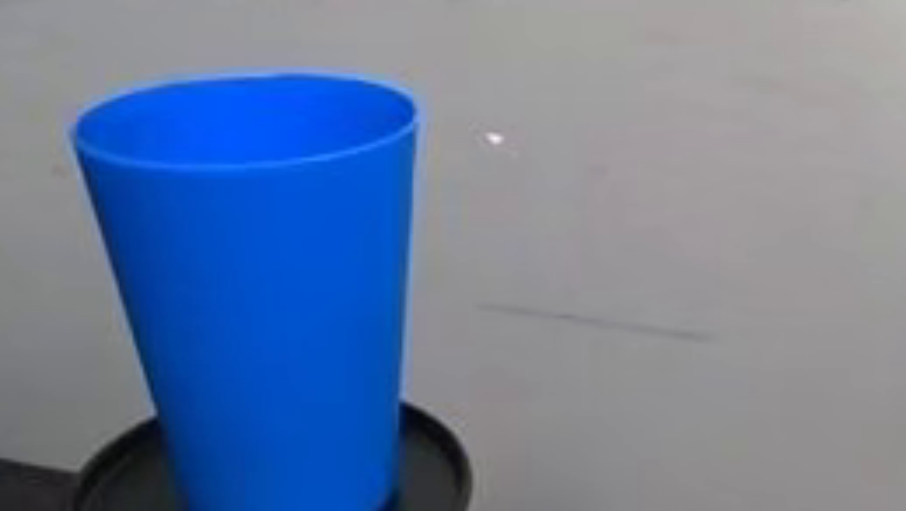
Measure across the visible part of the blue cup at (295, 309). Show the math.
Real span ≈ 5.0 cm
Edges: (127, 309), (404, 309)
Apparent span = 404 − 127 = 277 px
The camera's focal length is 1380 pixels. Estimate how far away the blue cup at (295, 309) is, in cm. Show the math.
Distance = focal length × real span / apparent span = 1380 × 5.0 / 277 = 24.9 cm
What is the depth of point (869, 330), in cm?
65.5
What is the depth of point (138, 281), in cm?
24.6
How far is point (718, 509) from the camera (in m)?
0.731
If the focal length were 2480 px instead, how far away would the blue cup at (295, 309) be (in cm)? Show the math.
Distance = focal length × real span / apparent span = 2480 × 5.0 / 277 = 44.8 cm
